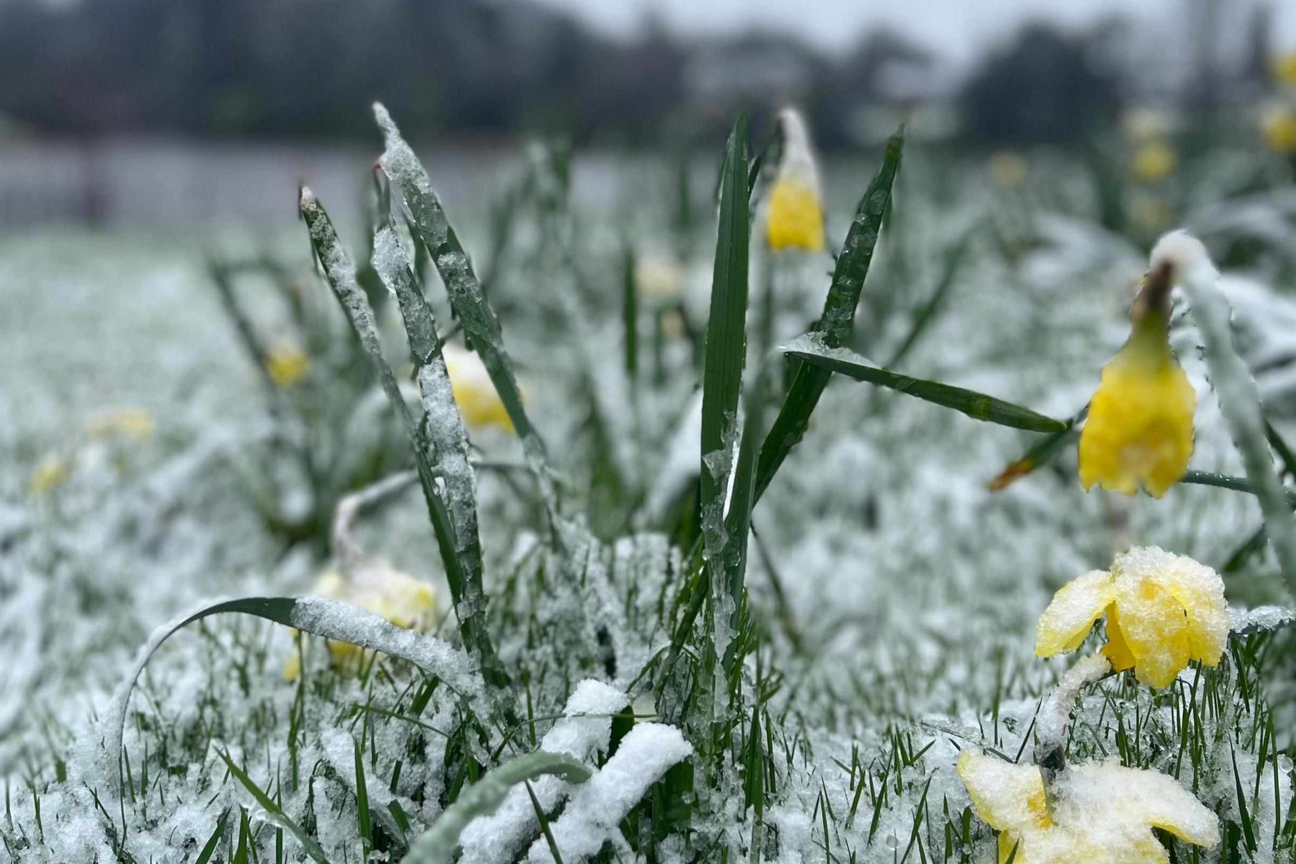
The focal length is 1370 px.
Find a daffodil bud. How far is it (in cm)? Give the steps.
Pixel: (1141, 406)
Opposite edges: (1128, 492), (1161, 264)
Apparent size = √((1161 − 1128)² + (492 − 264)²) = 230 px
True size ≈ 5.7 cm
Distance = focal length × true size ÷ apparent size = 1370 × 5.7 ÷ 230 = 34.0 cm
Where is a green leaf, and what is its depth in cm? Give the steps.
Pixel: (835, 317)
Opposite edges: (756, 498), (900, 128)
Apparent size = √((900 − 756)² + (498 − 128)²) = 397 px
True size ≈ 11.6 cm
Distance = focal length × true size ÷ apparent size = 1370 × 11.6 ÷ 397 = 40.0 cm
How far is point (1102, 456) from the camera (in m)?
0.343
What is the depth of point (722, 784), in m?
0.429
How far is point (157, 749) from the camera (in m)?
0.483
